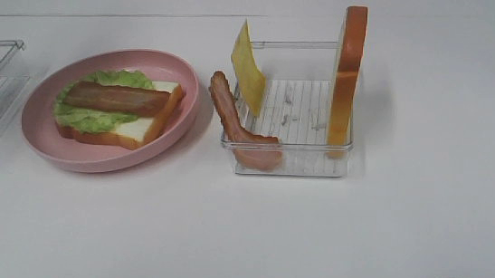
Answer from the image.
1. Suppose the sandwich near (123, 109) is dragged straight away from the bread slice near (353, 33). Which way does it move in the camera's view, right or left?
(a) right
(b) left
b
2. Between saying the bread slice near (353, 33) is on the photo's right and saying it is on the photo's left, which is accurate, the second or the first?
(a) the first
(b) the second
a
